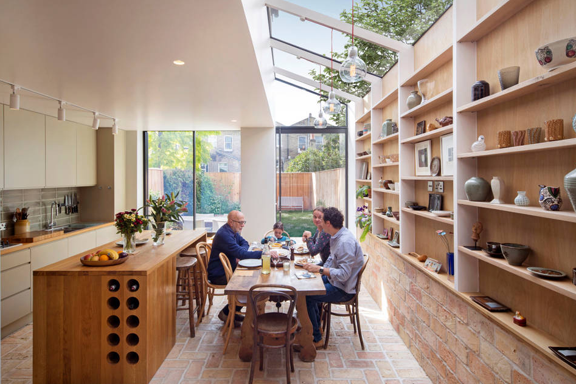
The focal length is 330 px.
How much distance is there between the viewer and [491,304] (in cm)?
194

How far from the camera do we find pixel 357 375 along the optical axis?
280 centimetres

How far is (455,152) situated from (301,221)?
185 inches

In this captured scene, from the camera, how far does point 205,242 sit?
4487 millimetres

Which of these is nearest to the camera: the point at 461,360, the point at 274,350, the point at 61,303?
the point at 461,360

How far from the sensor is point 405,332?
3.28 metres

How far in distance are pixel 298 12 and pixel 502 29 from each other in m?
1.75

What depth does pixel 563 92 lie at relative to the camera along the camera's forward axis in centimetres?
152

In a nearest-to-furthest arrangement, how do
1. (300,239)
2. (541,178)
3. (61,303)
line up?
1. (541,178)
2. (61,303)
3. (300,239)

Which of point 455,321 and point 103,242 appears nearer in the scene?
point 455,321

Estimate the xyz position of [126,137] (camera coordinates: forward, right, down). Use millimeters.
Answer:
(6742, -3171, -1083)

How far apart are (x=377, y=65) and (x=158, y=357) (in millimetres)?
4044

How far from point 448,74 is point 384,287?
2536mm

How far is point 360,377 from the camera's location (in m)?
2.76

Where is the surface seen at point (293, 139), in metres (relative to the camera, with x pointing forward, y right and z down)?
(6.73, 0.12, -1.05)

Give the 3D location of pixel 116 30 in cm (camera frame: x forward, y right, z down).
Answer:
(224, -111, -105)

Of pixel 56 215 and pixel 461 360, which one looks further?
pixel 56 215

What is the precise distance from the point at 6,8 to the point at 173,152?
5087 mm

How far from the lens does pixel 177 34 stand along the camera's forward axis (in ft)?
7.64

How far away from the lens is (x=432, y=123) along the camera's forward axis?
2.85 m

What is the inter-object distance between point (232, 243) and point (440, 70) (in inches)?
104

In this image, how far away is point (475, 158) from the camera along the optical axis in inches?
86.9
